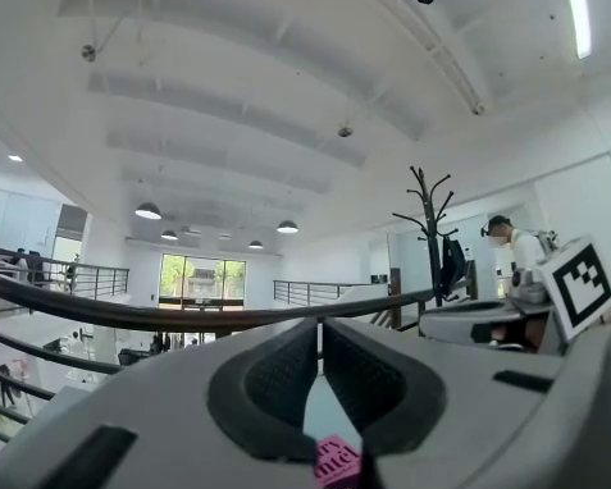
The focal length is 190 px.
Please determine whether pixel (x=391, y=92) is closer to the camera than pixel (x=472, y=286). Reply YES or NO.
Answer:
NO
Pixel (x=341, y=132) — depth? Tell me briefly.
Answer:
2.10 m or so.
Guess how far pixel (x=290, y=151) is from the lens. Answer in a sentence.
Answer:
The depth is 3.63 m.
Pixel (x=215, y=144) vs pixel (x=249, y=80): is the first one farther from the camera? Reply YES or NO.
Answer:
YES
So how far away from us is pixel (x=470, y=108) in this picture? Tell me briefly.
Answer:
Approximately 1.81 m.
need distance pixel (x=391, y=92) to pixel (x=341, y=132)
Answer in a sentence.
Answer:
I get 1.13 m.
